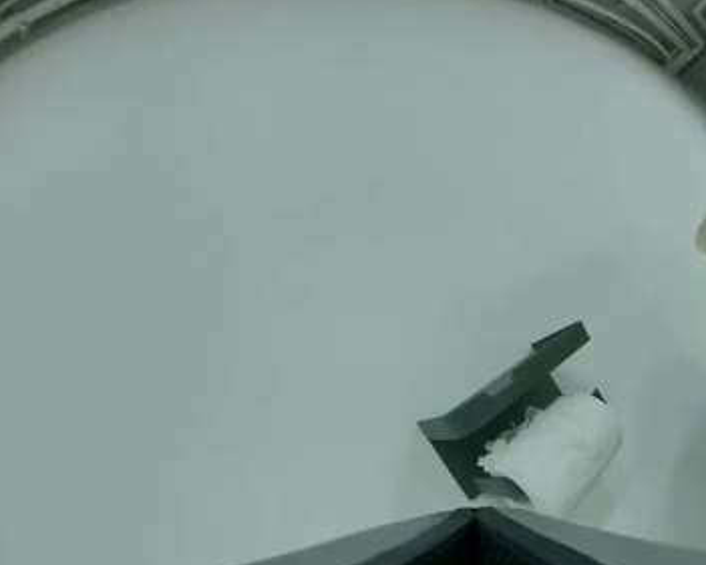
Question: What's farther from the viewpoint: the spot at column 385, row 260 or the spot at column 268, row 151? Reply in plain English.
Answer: Probably the spot at column 268, row 151.

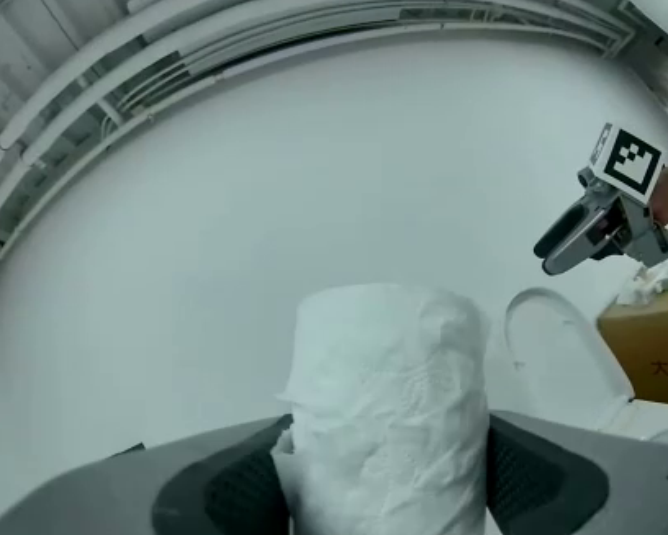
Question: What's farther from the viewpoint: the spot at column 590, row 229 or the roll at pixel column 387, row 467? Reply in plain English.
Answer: Probably the spot at column 590, row 229.

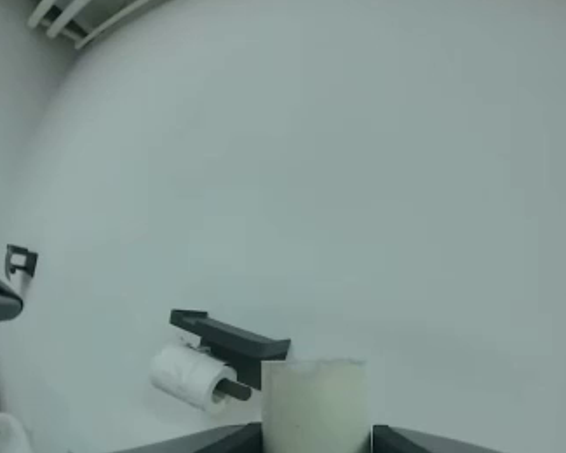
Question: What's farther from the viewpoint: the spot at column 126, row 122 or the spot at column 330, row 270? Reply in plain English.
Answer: Probably the spot at column 126, row 122.

